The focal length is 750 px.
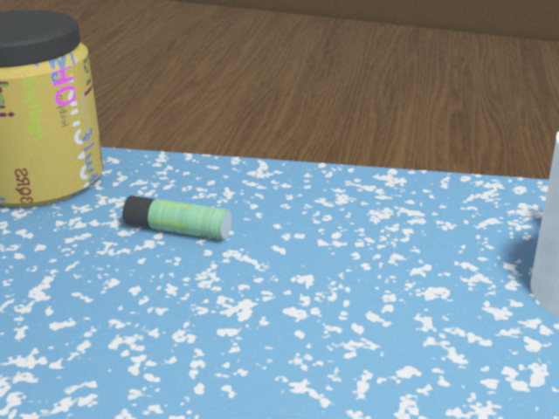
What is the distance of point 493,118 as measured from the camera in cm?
256.9

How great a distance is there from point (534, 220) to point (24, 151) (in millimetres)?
320

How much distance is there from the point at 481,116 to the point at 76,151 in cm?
226.9

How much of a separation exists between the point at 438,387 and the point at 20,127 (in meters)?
0.291

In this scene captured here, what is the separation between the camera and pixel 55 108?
0.466 meters

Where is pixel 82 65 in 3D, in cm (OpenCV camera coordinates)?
(-12.5, -9.1, 47.8)

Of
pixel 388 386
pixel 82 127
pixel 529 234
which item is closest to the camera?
pixel 388 386

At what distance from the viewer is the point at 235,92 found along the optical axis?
281.6cm

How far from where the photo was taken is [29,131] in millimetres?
463

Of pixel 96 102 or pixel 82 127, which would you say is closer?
pixel 82 127

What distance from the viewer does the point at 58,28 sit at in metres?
0.467

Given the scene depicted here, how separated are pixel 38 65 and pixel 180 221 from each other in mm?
127

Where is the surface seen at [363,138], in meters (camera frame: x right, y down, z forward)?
(0.272, -0.229, 2.432)

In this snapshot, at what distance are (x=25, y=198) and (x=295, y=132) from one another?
2.026 meters

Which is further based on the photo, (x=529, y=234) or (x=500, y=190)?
(x=500, y=190)

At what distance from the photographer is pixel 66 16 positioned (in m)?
0.493

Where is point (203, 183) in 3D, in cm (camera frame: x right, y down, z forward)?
(-5.3, -1.8, 51.9)

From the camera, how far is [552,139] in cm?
240.9

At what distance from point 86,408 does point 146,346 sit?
0.152 ft

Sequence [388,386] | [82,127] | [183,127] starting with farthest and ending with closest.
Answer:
1. [183,127]
2. [82,127]
3. [388,386]

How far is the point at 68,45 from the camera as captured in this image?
18.36 inches

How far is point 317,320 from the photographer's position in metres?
0.383
